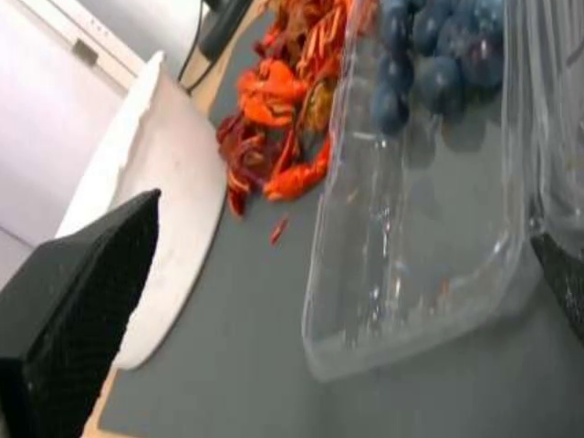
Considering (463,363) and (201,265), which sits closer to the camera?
(463,363)

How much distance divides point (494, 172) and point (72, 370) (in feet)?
0.499

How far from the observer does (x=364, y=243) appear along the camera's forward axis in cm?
21.9

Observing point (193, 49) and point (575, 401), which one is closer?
point (575, 401)

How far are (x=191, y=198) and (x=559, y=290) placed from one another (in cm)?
29.9

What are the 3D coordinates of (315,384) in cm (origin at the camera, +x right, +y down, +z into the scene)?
(1.1, 5.8, 20.9)

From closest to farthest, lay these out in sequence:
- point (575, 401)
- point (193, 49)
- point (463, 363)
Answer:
1. point (575, 401)
2. point (463, 363)
3. point (193, 49)

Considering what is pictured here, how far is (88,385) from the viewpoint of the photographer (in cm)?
8.9

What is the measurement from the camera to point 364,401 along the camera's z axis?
182 mm

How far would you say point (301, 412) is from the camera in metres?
0.210

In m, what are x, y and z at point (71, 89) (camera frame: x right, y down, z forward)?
(-0.437, -0.193, 0.873)

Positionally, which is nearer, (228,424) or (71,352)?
(71,352)

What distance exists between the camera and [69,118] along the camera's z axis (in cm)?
89.0

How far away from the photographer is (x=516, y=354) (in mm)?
139

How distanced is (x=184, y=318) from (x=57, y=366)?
29.4 cm

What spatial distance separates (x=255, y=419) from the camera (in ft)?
0.776

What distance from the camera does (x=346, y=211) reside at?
24.0 cm

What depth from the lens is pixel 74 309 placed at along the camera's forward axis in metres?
0.083

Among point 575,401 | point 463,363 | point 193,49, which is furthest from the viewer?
point 193,49

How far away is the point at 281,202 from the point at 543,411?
0.202 metres

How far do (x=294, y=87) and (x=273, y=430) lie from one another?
16.6 cm

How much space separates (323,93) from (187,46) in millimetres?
840

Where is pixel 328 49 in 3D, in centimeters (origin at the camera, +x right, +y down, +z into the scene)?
(2.5, -8.7, 29.8)
